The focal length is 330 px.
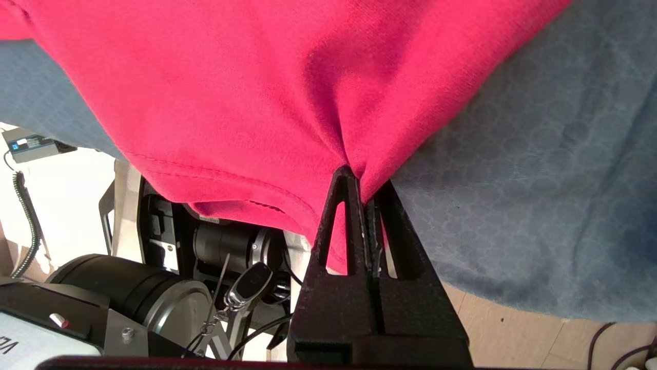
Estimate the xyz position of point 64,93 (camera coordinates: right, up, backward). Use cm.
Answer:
(-14.3, 4.9, -17.7)

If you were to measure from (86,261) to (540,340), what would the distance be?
93.6 centimetres

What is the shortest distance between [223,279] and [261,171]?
0.59m

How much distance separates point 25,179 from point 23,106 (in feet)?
4.06

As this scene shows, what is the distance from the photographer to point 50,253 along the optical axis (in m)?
1.21

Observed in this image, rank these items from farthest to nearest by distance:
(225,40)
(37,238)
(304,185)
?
(37,238) → (304,185) → (225,40)

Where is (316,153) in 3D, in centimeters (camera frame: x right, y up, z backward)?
(-0.5, 1.3, -13.7)

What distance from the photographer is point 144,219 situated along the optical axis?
0.66 metres

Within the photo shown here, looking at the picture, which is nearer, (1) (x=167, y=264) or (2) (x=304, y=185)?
(2) (x=304, y=185)

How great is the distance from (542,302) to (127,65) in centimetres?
19.9

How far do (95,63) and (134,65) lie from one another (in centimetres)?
1.8

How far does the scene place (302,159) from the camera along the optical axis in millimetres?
140

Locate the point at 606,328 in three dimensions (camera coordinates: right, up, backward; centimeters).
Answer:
(60.9, -31.4, -71.1)

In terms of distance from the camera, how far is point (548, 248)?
0.12 m

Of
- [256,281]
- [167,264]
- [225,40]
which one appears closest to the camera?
[225,40]

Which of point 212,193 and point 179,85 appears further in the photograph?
point 212,193

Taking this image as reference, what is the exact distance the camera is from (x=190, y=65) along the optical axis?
13.0 cm

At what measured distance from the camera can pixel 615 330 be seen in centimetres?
71.5

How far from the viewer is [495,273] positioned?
0.14m

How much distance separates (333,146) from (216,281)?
0.64m

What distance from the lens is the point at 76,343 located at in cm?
30.2

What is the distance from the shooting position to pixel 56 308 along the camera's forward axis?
1.106ft

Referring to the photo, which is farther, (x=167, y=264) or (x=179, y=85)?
(x=167, y=264)
